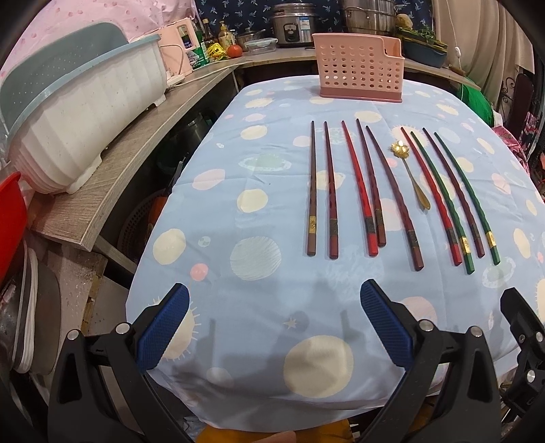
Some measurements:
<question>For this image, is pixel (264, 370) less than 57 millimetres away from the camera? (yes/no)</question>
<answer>No</answer>
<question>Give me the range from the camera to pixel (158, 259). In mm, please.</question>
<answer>208</answer>
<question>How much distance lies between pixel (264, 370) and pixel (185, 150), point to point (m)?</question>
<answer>0.648</answer>
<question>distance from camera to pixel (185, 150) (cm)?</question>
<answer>60.7</answer>
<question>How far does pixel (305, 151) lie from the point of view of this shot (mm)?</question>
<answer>274</answer>
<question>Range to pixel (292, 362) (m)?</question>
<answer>0.131</answer>
